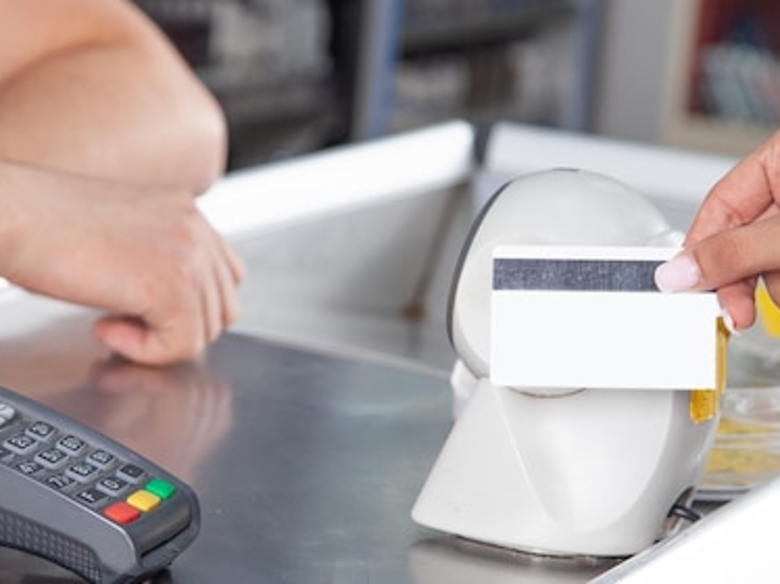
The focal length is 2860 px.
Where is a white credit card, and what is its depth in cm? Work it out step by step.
Location: (597, 322)
Opposite edges: (491, 305), (716, 338)
Apparent size = sqrt((716 - 491)^2 + (338 - 305)^2) = 227 px
True size: about 8.4 cm
Distance from the camera = focal length * true size / apparent size = 2860 * 8.4 / 227 = 105.8 cm
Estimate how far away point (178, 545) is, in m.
1.039
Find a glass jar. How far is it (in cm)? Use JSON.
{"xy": [768, 414], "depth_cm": 124.1}
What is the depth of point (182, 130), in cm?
153.4
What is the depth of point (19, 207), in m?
1.265
